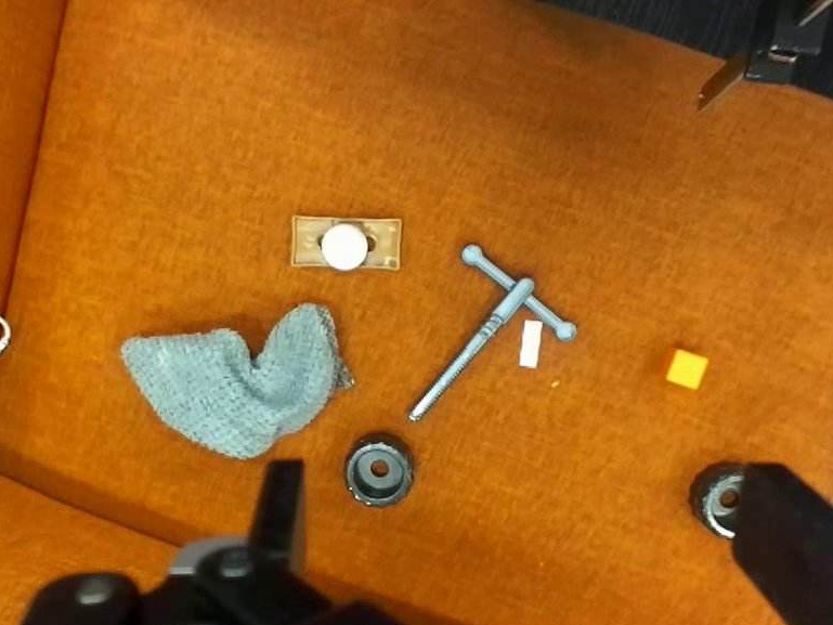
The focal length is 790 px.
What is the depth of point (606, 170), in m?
0.651
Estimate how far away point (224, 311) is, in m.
0.717
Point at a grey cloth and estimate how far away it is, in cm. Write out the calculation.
Position in the image: (231, 399)
Edges: (151, 405), (346, 367)
Span in the image = √((346 − 151)² + (405 − 367)²) = 199 px
Physical span ≈ 17.0 cm
Depth = focal length × physical span ÷ span in the image = 790 × 17.0 ÷ 199 = 67.5 cm
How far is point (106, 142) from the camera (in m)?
0.705
